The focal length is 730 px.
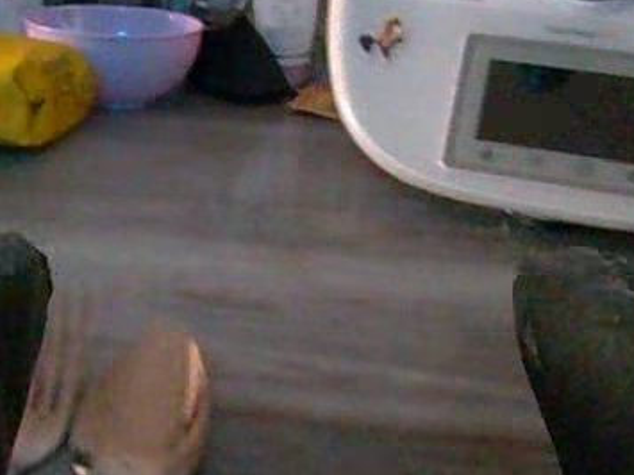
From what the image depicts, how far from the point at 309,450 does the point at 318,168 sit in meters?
0.272

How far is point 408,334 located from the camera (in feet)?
1.000

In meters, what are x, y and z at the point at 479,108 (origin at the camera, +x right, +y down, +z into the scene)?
(0.089, -0.072, 0.415)

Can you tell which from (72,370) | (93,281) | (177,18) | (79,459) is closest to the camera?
(79,459)

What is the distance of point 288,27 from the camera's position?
63.1 centimetres

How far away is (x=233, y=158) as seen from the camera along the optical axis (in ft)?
1.571

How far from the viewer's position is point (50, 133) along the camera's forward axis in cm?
43.2

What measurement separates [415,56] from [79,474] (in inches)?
12.34

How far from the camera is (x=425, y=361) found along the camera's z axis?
0.948 feet

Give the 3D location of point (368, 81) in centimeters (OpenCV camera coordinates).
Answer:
(2.8, -9.1, 42.6)

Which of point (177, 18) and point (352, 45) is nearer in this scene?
point (352, 45)

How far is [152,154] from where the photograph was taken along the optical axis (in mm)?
465

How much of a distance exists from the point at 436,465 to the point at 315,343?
0.073 metres

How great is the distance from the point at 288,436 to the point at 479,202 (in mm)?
211

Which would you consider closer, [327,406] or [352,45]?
[327,406]

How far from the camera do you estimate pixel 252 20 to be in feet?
2.063

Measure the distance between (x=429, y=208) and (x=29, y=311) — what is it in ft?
1.191

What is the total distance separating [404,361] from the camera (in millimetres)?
287

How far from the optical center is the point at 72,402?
232 mm

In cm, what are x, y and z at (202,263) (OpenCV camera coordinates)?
(-5.5, 1.2, 33.8)

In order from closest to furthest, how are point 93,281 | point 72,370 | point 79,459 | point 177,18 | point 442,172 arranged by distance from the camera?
1. point 79,459
2. point 72,370
3. point 93,281
4. point 442,172
5. point 177,18

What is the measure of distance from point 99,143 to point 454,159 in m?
0.233

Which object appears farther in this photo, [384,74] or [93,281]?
[384,74]
